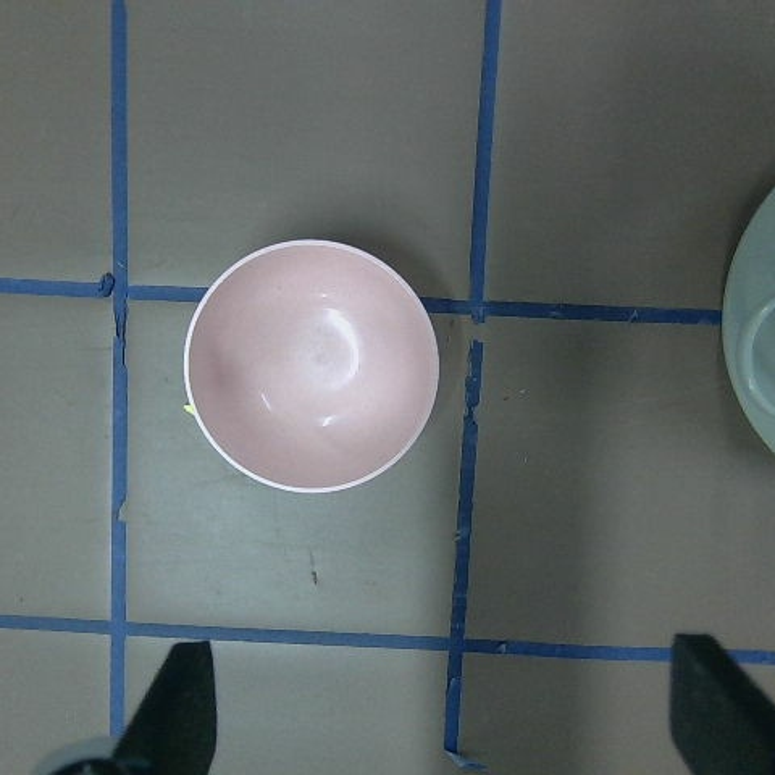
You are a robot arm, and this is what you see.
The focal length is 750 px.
the empty pink bowl at x=314, y=365 relative to the jaws, all three axes please
[centimetres]
Move 5.6 centimeters left, 3.7 centimeters up and 34.4 centimeters forward.

